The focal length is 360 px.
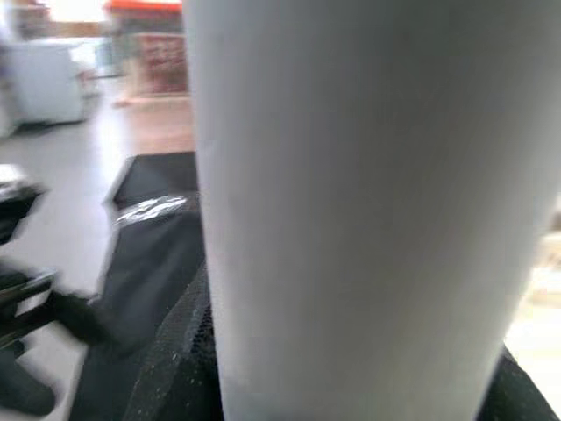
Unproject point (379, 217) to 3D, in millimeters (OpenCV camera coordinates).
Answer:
(13, 1, 46)

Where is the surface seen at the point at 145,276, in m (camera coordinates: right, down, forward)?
(-0.136, 0.070, 0.352)

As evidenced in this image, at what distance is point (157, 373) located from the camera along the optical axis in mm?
60

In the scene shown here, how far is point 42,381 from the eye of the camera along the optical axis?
0.17 meters

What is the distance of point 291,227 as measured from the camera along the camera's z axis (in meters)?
0.05

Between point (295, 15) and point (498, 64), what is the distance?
2.3 centimetres

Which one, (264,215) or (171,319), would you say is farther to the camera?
(171,319)

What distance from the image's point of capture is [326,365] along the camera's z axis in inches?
2.26

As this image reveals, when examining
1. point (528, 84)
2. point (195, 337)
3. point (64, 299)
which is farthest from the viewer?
point (64, 299)

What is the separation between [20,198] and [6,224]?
1.9 cm

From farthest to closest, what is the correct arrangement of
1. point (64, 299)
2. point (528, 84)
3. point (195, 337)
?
point (64, 299) > point (195, 337) > point (528, 84)

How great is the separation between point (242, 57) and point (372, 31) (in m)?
0.02

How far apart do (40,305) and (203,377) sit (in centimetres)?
22.5

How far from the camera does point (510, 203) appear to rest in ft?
0.15

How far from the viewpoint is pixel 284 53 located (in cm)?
4.1

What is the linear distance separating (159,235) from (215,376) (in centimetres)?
37.5

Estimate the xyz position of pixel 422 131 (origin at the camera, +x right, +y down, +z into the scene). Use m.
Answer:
(0.016, -0.009, 0.041)

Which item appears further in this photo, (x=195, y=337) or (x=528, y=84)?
(x=195, y=337)

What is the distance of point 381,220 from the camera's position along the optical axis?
0.150 ft

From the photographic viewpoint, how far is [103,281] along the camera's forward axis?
1.119 ft

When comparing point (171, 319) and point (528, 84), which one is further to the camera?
point (171, 319)

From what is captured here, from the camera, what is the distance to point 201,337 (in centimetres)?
6.4

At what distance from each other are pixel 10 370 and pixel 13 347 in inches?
2.47
